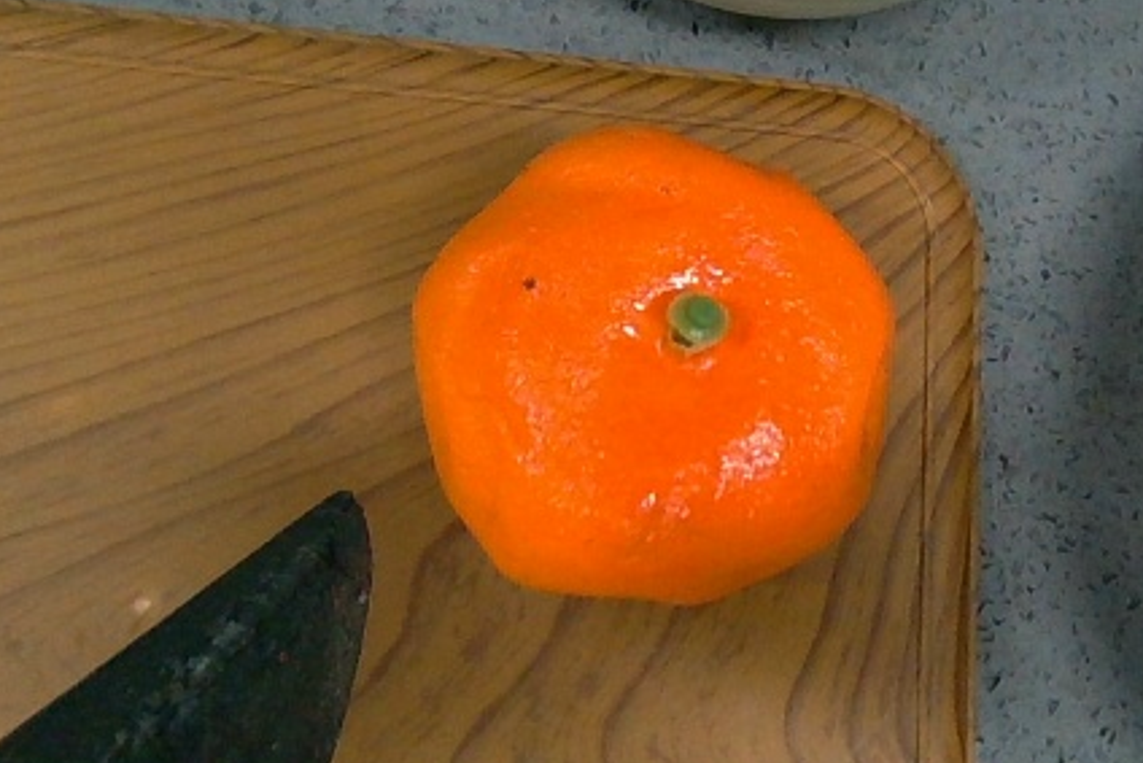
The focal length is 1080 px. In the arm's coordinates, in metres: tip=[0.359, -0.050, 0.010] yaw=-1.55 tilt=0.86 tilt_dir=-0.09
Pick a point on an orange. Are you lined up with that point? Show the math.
Orange: at (653, 368)
Where the gripper would land if lowered vertically: (729, 591)
Error right in the image ≈ -0.012 m
Error up in the image ≈ 0.026 m
Image right, in the arm's axes = (cos(yaw), sin(yaw)) = (cos(-1.55), sin(-1.55)) = (0.021, -1.000)
Image up, in the arm's axes = (-sin(yaw), cos(yaw)) = (1.000, 0.021)
Move = error right × image right + error up × image up = -0.012 × (0.021, -1.000) + 0.026 × (1.000, 0.021) = (0.026, 0.013) m
Target = tip + move = (0.359, -0.050) + (0.026, 0.013) = (0.385, -0.037) m
Length of the move = √(0.026² + 0.013²) = 0.029 m
Lined up (within 0.02 m)? 0.029 ≥ 0.02, so no
